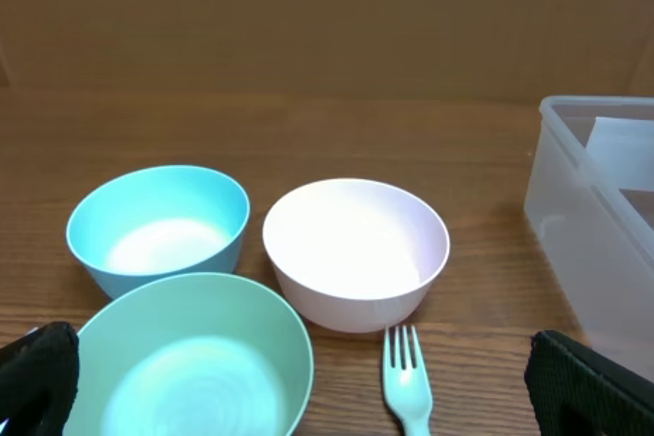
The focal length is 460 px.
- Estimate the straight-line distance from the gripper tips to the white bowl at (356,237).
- 252 mm
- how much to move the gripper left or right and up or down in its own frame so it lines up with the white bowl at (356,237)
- Right 37 mm; down 116 mm
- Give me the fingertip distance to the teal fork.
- 177 mm
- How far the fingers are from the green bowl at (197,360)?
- 191 mm
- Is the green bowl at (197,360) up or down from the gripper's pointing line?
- Down
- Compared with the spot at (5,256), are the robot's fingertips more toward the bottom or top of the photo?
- Bottom
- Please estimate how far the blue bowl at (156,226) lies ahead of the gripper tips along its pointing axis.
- 237 mm
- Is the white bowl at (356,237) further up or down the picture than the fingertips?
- Up
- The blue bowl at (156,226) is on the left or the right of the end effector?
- Left
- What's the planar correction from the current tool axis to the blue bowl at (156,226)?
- Left 118 mm; down 116 mm
